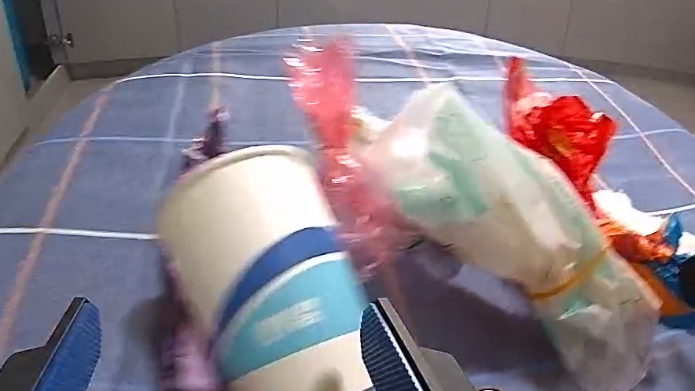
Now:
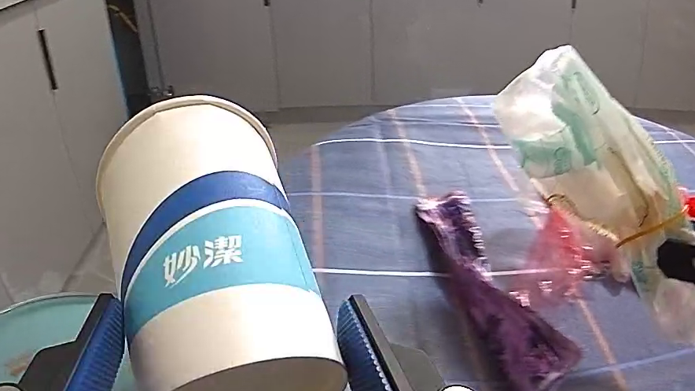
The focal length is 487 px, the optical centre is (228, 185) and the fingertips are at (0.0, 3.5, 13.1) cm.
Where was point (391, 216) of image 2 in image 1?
[163, 161]
